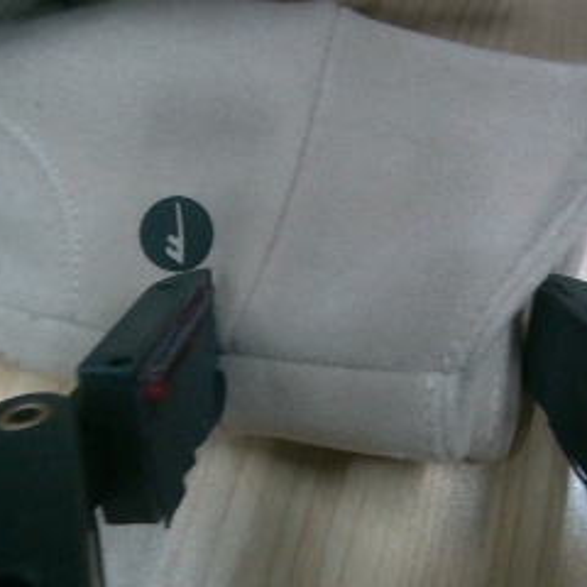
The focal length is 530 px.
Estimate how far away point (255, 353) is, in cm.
9.1
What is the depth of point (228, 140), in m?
0.10
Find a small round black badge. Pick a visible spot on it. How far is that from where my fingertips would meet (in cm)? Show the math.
Where the fingertips would meet: at (368, 329), depth: about 11.4 cm
Small round black badge: at (177, 231), depth: about 10.0 cm
Ahead = object depth - fingertip depth = 10.0 - 11.4 = -1.4 cm
Right of the fingertips: about -3.7 cm
Down from the fingertips: about -1.9 cm
Straight-line distance = sqrt(ahead^2 + right^2 + down^2) = sqrt((-1.4)^2 + (-3.7)^2 + (-1.9)^2) = 4.4 cm
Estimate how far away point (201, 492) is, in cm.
10.4
